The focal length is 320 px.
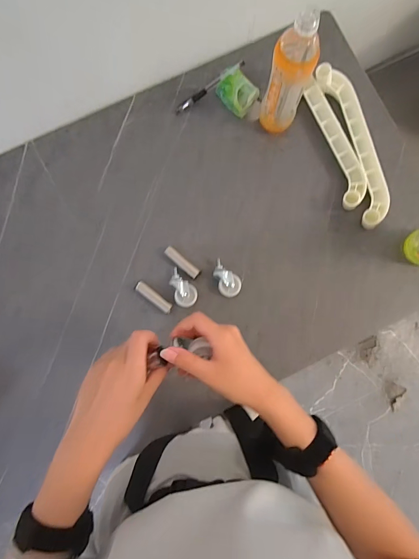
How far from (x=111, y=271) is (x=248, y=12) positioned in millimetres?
529

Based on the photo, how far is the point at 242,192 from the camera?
603mm

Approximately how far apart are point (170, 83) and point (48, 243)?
382mm

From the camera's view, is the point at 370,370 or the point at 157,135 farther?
the point at 370,370

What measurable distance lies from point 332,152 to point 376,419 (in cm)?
109.5

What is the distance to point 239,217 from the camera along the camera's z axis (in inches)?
23.50

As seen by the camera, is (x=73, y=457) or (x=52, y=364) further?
(x=52, y=364)

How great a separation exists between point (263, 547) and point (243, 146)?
1.928ft

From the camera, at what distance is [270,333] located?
571mm

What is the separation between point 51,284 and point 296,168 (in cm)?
49.8

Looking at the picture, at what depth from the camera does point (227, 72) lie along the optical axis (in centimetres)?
59.4

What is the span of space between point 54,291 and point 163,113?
0.39 meters

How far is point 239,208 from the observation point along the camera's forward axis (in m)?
0.60

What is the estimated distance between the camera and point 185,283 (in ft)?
1.84

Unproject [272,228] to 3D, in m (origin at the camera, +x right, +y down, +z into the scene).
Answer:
(0.115, -0.093, 0.590)

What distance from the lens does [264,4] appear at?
584mm

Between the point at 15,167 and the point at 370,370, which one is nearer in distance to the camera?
the point at 15,167

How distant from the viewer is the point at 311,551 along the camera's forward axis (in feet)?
0.69

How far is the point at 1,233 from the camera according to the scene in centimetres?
59.8

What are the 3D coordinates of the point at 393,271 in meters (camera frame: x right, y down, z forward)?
(0.331, -0.015, 0.576)

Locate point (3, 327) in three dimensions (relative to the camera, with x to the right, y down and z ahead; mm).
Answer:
(-363, 85, 575)

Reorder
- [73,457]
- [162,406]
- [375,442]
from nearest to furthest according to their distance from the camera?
1. [73,457]
2. [162,406]
3. [375,442]

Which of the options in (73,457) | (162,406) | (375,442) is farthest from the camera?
(375,442)
